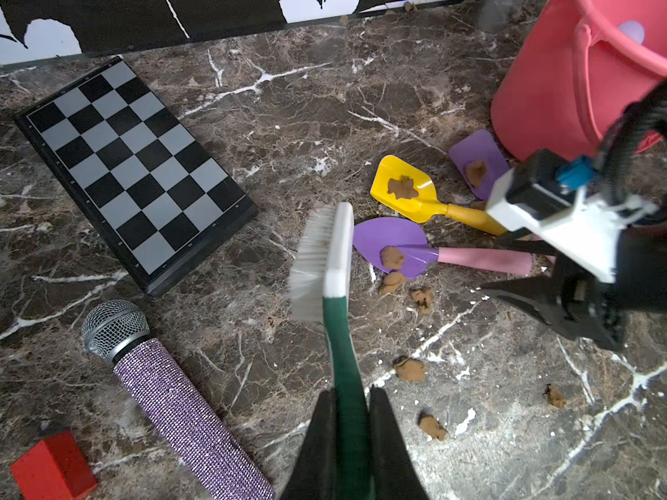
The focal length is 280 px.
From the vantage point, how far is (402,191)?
35.6cm

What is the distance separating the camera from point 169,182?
13.03 inches

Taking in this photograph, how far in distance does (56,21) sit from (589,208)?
2.117 ft

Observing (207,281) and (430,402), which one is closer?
(430,402)

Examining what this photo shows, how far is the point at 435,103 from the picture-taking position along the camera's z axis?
413 millimetres

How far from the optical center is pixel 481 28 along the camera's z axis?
46.2cm

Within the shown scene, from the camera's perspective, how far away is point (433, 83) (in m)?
0.424

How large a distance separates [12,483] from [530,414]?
50.6 cm

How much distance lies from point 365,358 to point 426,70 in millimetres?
413

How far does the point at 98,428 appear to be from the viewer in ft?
0.945

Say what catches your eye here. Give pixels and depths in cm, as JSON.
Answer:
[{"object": "brush", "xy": [325, 255], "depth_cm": 13.8}, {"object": "microphone", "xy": [169, 398], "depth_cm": 26.3}, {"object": "red block", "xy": [52, 469], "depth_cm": 25.4}]

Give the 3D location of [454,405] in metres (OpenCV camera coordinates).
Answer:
(0.131, 0.156, 0.300)

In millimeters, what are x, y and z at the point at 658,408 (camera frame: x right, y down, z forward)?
(367, 167, 303)

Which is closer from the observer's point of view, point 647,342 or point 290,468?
point 290,468

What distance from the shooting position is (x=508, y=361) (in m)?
0.314

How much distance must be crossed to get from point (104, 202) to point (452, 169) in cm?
42.8

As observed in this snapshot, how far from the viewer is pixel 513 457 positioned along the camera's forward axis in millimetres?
288

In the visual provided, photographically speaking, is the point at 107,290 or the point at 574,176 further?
the point at 107,290
